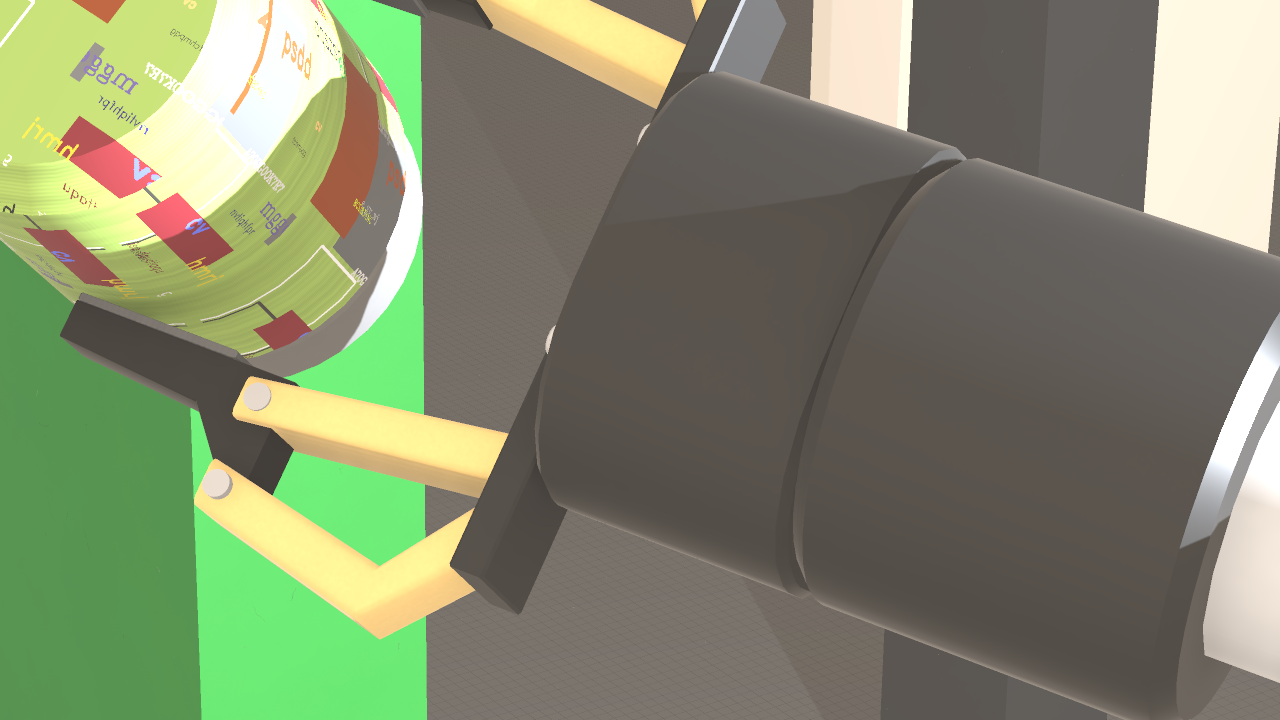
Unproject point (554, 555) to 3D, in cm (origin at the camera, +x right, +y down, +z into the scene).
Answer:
(-8.0, 18.2, 333.9)

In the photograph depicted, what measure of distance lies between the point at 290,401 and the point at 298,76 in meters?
0.050

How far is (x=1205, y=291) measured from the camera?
505 millimetres

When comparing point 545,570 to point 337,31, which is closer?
point 337,31

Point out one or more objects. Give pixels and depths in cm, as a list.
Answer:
- jar [207, 168]: 54.1 cm

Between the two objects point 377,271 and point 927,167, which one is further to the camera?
point 377,271

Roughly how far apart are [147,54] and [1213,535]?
0.569 ft

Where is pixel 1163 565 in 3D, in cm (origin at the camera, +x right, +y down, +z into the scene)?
(7.2, 2.8, 49.3)

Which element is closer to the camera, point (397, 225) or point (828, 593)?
point (828, 593)

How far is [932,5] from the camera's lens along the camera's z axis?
262.7 cm

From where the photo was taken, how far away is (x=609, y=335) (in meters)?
0.526

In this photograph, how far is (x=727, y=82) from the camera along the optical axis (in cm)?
54.6

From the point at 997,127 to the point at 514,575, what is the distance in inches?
81.62

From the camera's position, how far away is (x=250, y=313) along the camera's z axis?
0.585m

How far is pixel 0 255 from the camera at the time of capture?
1.549 meters

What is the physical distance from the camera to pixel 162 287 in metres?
0.568

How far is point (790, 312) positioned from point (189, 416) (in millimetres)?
925

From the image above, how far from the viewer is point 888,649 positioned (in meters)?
2.844
